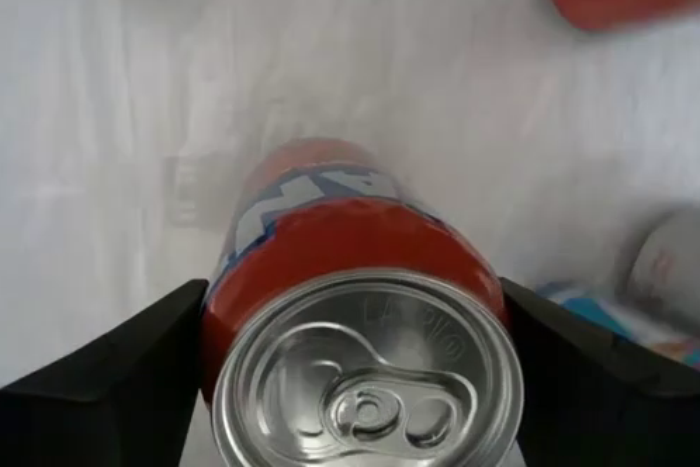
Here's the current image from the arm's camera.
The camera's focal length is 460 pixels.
### How much lateral travel brings the tool tip in line with the orange can at 359,311 in cm? Number only. Count right as positive.
0.1

### Depth estimate for the orange can at 359,311, please. (Unit: cm) Number only.
7.6

